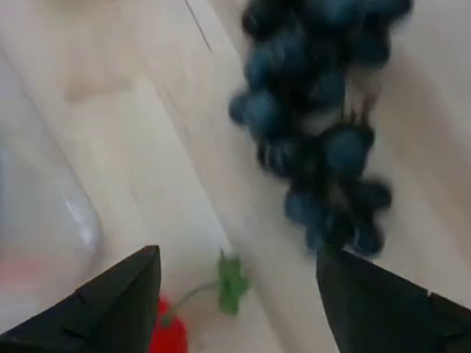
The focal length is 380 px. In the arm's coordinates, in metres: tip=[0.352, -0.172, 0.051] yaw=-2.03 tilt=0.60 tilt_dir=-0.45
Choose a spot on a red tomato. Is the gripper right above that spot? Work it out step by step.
Red tomato: at (166, 352)
Going straight down, the gripper lands at: (231, 270)
Offset right in the picture: about -0.026 m
Offset up in the picture: about -0.032 m
Picture right, in the arm's axes = (cos(yaw), sin(yaw)) = (cos(-2.03), sin(-2.03)) = (-0.443, -0.896)
Picture up, in the arm's axes = (-sin(yaw), cos(yaw)) = (0.896, -0.443)
Move = offset right * picture right + offset up * picture up = -0.026 * (-0.443, -0.896) + (-0.032) * (0.896, -0.443) = (-0.017, 0.037) m
Goal = tip + move = (0.352, -0.172) + (-0.017, 0.037) = (0.335, -0.135) m
Distance to move = sqrt((-0.017)^2 + 0.037^2) = 0.041 m
Lined up (within 0.02 m)? 0.041 >= 0.02, so no
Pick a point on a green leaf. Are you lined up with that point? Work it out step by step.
Green leaf: at (234, 283)
Going straight down, the gripper lands at: (231, 270)
Offset right in the picture: about 0.002 m
Offset up in the picture: about -0.006 m
Picture right, in the arm's axes = (cos(yaw), sin(yaw)) = (cos(-2.03), sin(-2.03)) = (-0.443, -0.896)
Picture up, in the arm's axes = (-sin(yaw), cos(yaw)) = (0.896, -0.443)
Move = offset right * picture right + offset up * picture up = 0.002 * (-0.443, -0.896) + (-0.006) * (0.896, -0.443) = (-0.006, 0.001) m
Goal = tip + move = (0.352, -0.172) + (-0.006, 0.001) = (0.346, -0.171) m
Distance to move = sqrt((-0.006)^2 + 0.001^2) = 0.006 m
Lined up (within 0.02 m)? 0.006 < 0.02, so yes
